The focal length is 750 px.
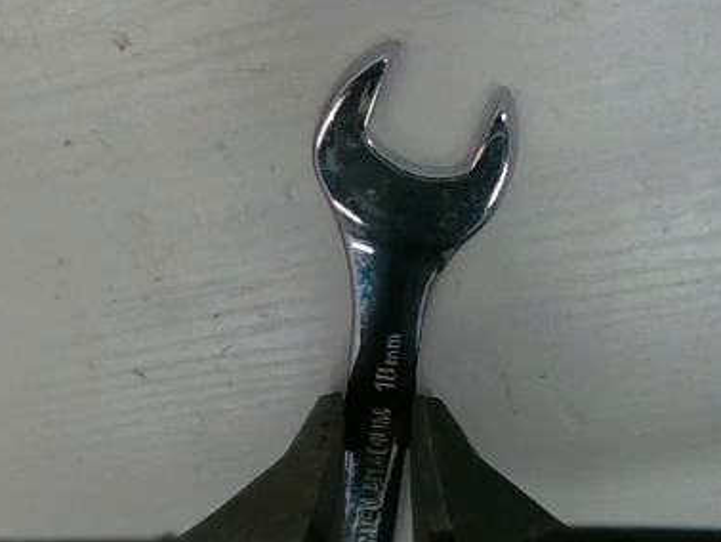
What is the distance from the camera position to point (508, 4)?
12.6 centimetres

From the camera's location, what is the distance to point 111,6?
0.132m

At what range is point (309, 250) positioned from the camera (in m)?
0.141

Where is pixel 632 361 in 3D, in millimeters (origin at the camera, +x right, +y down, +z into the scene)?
(52, 17, 141)

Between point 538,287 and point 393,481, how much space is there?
0.048 metres

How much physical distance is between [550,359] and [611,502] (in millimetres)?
35

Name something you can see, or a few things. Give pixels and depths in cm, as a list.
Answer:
- wrench [409,205]: 13.2 cm

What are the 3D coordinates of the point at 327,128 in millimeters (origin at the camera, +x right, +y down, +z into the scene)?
(-6, -24, 131)

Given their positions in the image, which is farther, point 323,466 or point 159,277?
point 159,277

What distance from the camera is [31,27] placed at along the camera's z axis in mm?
134

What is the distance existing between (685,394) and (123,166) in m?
0.115

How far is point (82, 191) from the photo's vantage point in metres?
0.141

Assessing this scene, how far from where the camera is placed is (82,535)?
16.4cm

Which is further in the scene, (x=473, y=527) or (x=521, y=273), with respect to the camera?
(x=521, y=273)

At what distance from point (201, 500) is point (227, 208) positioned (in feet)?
0.209

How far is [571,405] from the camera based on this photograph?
0.145 metres

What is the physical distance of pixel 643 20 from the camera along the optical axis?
4.89 inches
